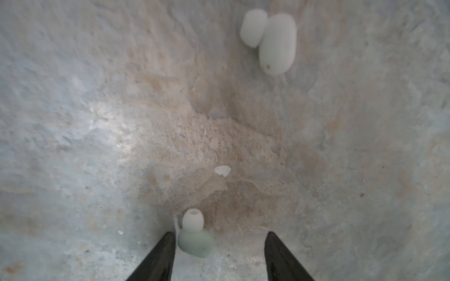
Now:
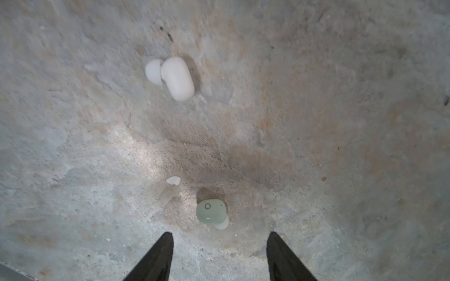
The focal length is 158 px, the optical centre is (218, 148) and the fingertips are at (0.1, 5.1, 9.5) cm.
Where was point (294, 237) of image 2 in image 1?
[318, 251]
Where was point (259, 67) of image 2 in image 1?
[348, 61]
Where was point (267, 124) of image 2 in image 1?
[335, 127]
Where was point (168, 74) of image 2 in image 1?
[277, 34]
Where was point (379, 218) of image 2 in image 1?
[389, 240]
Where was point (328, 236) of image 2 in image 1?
[345, 253]
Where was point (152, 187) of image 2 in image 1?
[196, 174]
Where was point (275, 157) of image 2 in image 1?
[330, 164]
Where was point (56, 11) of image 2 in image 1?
out of view
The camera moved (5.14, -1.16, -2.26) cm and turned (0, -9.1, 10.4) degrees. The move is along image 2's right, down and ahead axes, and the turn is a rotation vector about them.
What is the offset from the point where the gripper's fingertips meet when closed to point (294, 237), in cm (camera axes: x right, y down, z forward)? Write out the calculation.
In image 1: (318, 251)
Lens distortion: small
Without the rotation = (318, 251) rotated by (0, 9.1, -10.4) degrees = (378, 240)
Disparity in x = 378 - 294 = 84 px
Pixels from centre = 378 - 218 = 160 px
Depth = (focal length * move right - pixels from centre * move ahead) / disparity = (158 * 5.14 - 160 * (-2.26)) / 84 = (812.12 - (-361.6)) / 84 = 1173.72 / 84 = 14.0 cm
Right of the camera: about 6.7 cm
Down from the camera: about 7.4 cm
Offset = (right, down, depth) - fingertips = (6.7, 7.4, 14.0) - (0.1, 5.1, 9.5) = (6.6, 2.3, 4.5) cm
Would closing now pinch that exact spot? no
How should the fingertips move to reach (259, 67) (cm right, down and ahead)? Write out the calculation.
In image 1: (348, 61)
Lens distortion: small
Without the rotation = (348, 61) rotated by (0, 9.1, -10.4) degrees = (374, 20)
Disparity in x = 374 - 259 = 115 px
Pixels from centre = 374 - 218 = 156 px
Depth = (focal length * move right - pixels from centre * move ahead) / disparity = (158 * 5.14 - 156 * (-2.26)) / 115 = (812.12 - (-352.56)) / 115 = 1164.68 / 115 = 10.1 cm
Right of the camera: about 2.6 cm
Down from the camera: about -4.9 cm
Offset = (right, down, depth) - fingertips = (2.6, -4.9, 10.1) - (0.1, 5.1, 9.5) = (2.5, -10.0, 0.6) cm
Would closing now pinch that exact spot? no
